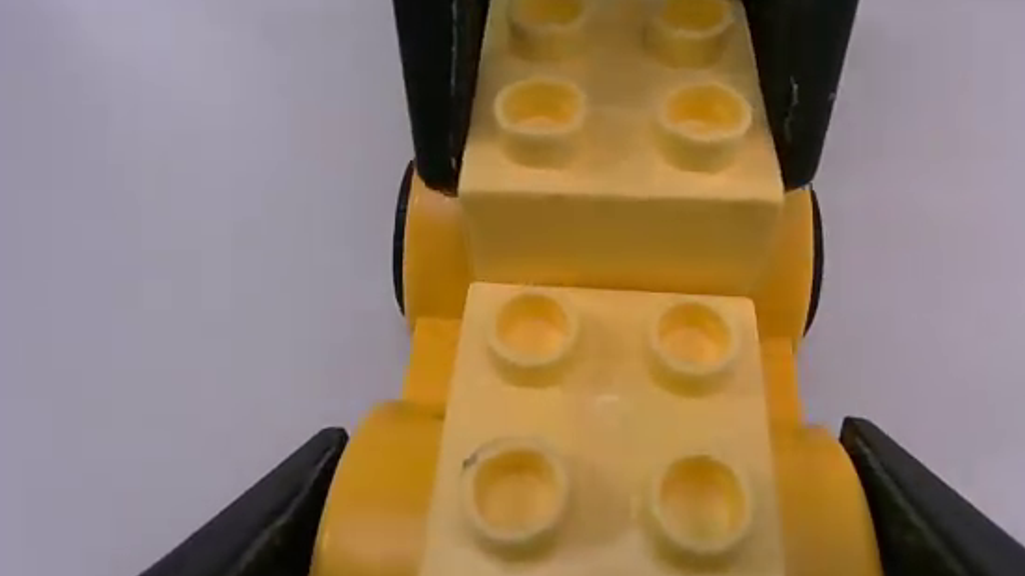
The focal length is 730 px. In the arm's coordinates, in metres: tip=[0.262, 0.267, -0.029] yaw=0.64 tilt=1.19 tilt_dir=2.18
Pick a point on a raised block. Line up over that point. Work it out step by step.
Raised block: at (621, 142)
Spot straight below the gripper: (596, 466)
Offset right in the picture ≈ 0.000 m
Offset up in the picture ≈ 0.019 m
Picture right, in the arm's axes = (cos(yaw), sin(yaw)) = (cos(0.64), sin(0.64)) = (0.802, 0.597)
Picture up, in the arm's axes = (-sin(yaw), cos(yaw)) = (-0.597, 0.802)
Move = offset right × picture right + offset up × picture up = 0.000 × (0.802, 0.597) + 0.019 × (-0.597, 0.802) = (-0.011, 0.015) m
Target = tip + move = (0.262, 0.267) + (-0.011, 0.015) = (0.251, 0.282) m
Length of the move = √((-0.011)² + 0.015²) = 0.019 m
Lined up to begin with (within 0.02 m)? 0.019 < 0.02, so yes
